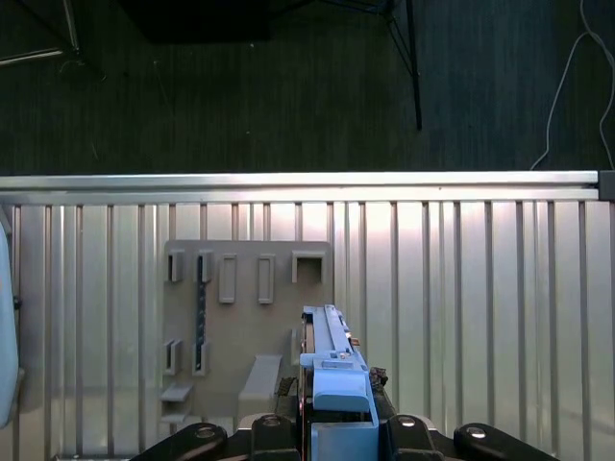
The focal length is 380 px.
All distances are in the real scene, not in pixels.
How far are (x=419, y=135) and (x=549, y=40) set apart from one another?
22.72 inches

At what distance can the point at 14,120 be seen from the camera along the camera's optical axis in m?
1.287

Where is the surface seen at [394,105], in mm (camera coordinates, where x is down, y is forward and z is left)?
(-443, 1294, -297)

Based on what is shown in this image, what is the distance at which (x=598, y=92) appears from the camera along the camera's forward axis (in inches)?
51.67

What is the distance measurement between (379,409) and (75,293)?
0.469 m

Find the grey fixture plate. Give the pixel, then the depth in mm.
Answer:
(251, 316), 461 mm

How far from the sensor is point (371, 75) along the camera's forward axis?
4.252 ft

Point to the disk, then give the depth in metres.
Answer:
(331,365), 0.139 metres

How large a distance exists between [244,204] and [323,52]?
1.020 metres

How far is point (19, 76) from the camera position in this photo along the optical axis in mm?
1289

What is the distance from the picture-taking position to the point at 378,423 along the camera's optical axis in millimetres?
118

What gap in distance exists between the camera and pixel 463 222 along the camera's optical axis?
475 millimetres

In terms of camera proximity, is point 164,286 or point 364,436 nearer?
point 364,436

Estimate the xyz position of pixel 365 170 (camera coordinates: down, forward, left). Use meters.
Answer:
(-0.219, 1.290, -0.197)

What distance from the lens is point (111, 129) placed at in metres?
1.289

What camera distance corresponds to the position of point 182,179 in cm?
47.3

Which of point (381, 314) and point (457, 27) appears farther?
point (457, 27)

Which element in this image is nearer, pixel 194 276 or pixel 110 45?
pixel 194 276

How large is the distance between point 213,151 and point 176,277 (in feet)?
3.026
